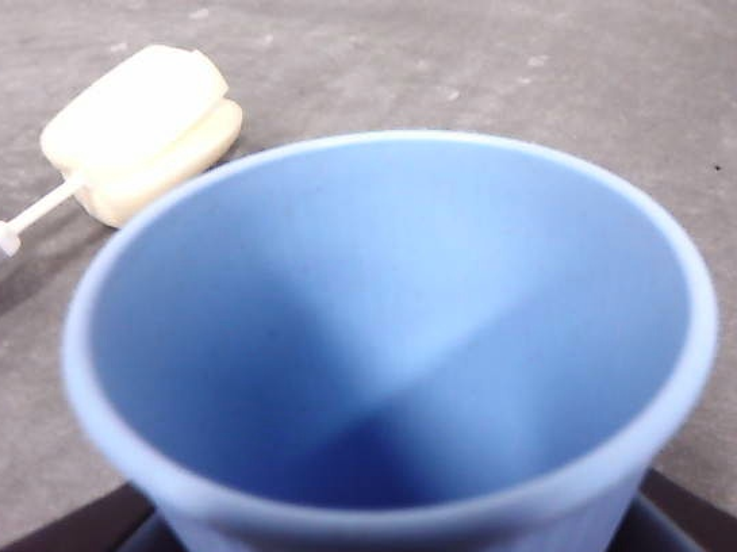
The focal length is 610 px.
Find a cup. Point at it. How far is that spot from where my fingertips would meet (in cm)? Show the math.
Where the fingertips would meet: pixel (402, 440), depth ≈ 13.4 cm
Cup: pixel (392, 405), depth ≈ 13.5 cm
Ahead = object depth − fingertip depth = 13.5 − 13.4 = 0.1 cm
Right of the fingertips ≈ -0.2 cm
Down from the fingertips ≈ -0.8 cm
Distance = √(ahead² + right² + down²) = √(0.1² + (-0.2)² + (-0.8)²) = 0.8 cm
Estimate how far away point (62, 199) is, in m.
0.251
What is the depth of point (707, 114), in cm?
29.9
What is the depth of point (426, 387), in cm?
13.2
